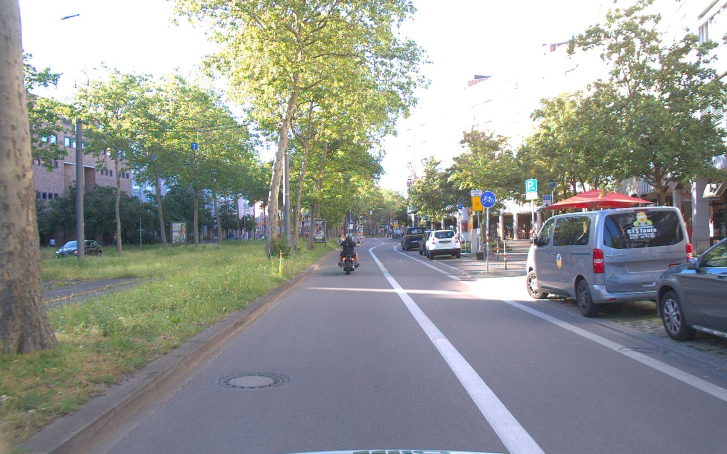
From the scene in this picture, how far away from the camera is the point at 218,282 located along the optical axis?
12.9 metres

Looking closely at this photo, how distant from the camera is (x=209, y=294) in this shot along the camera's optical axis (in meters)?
10.6

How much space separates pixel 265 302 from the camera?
1278 cm

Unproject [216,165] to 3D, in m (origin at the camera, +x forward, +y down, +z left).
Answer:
(61.96, -5.58, 15.53)

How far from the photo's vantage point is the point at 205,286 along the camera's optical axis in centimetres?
1260

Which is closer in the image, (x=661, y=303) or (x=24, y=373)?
(x=24, y=373)

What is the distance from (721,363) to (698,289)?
99 centimetres

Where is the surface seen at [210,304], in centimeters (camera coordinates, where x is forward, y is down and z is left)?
(1123, 142, 292)

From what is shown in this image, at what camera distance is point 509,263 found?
95.1 ft

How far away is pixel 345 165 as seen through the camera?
54033 mm

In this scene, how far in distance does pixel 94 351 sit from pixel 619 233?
8.02 meters

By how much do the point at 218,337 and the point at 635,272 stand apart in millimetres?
7107

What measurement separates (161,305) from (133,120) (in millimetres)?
36500

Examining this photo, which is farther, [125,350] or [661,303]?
[661,303]

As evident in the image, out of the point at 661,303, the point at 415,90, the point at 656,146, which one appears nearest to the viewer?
the point at 661,303

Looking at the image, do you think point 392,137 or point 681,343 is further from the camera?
point 392,137

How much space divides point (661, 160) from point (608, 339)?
12638 mm

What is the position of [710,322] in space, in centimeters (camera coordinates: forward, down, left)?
(772, 119, -430)

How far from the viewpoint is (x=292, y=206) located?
35.8 metres

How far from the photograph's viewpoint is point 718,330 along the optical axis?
7.51 metres

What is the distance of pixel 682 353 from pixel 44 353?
7.56 metres

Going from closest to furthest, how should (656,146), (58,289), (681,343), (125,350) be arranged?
(125,350) → (681,343) → (58,289) → (656,146)

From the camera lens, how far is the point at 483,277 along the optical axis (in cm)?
2202
